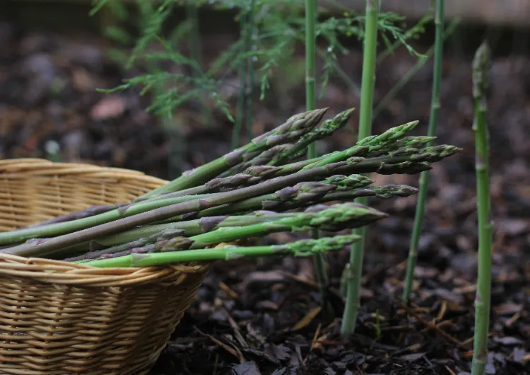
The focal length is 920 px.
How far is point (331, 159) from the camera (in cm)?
44.8
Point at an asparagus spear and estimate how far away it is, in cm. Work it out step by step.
Pixel: (269, 172)
Edges: (32, 226), (433, 138)
Span in pixels = √((433 − 32)² + (226 − 138)²) = 411 px
Actual span ≈ 20.2 cm
Depth = focal length × actual span / span in pixels = 920 × 20.2 / 411 = 45.2 cm
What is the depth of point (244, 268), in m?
0.64
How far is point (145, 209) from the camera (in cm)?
46.7
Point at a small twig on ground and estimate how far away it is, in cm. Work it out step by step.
Pixel: (429, 324)
Edges: (394, 300), (463, 346)
Span in pixels = √((463 − 394)² + (346 − 300)²) = 83 px
Actual span ≈ 4.7 cm
Depth = focal length × actual span / span in pixels = 920 × 4.7 / 83 = 52.1 cm
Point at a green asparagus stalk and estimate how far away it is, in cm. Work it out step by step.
Pixel: (237, 220)
Edges: (68, 248), (415, 189)
Span in pixels = √((415 − 68)² + (248 − 189)²) = 352 px
Actual span ≈ 16.9 cm
Depth = focal length × actual span / span in pixels = 920 × 16.9 / 352 = 44.2 cm
